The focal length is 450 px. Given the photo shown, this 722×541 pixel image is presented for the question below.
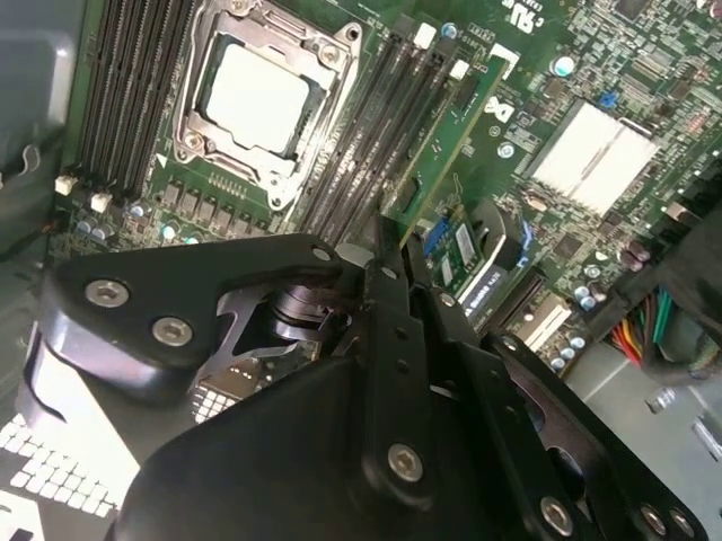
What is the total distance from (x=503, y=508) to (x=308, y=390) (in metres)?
0.036

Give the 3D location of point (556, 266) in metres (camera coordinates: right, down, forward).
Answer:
(0.112, 0.000, 0.253)

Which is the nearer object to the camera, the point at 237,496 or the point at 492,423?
the point at 237,496

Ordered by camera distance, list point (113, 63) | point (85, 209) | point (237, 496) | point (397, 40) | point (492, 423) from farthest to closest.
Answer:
point (85, 209) > point (113, 63) > point (397, 40) > point (492, 423) > point (237, 496)

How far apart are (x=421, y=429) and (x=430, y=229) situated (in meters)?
0.186

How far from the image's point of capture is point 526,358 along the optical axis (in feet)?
0.387

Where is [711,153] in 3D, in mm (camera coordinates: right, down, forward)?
(173, -56, 217)

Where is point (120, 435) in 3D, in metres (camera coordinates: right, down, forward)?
(-0.035, 0.025, 0.065)

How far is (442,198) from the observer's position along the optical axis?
0.789 feet

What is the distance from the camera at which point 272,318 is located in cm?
11.1

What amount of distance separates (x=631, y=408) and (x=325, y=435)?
0.222 meters

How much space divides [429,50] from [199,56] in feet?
0.358

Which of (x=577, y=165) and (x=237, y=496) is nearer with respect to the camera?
(x=237, y=496)

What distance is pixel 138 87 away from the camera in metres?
0.223

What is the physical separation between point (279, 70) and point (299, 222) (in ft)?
0.260

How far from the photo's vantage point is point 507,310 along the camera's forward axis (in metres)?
0.264

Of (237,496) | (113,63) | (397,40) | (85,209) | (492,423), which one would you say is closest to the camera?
(237,496)

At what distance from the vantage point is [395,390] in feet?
0.256

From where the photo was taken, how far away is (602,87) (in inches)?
8.16

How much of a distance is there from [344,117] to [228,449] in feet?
0.617

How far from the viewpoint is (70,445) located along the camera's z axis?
75 millimetres

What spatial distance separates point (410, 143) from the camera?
0.226m

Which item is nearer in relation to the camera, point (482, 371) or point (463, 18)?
point (482, 371)
